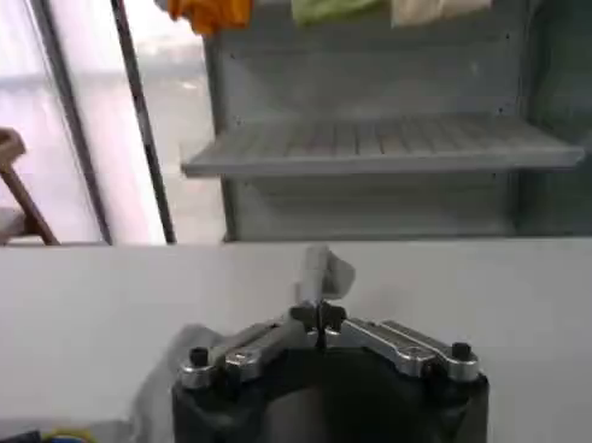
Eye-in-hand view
farther target (pixel (446, 309), pixel (567, 249))	Pixel (567, 249).
which nearer pixel (335, 160) or pixel (255, 96)	Pixel (335, 160).
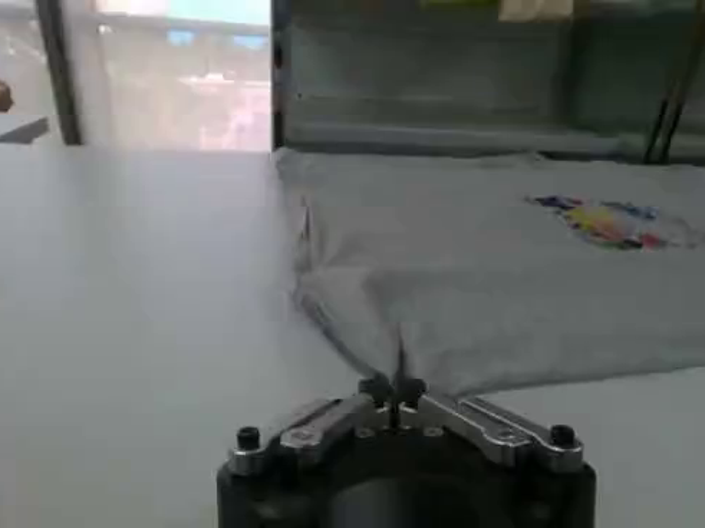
farther target (pixel (438, 38), the cloth at (547, 273))	Pixel (438, 38).
which nearer pixel (612, 317) or pixel (405, 228)	Pixel (612, 317).
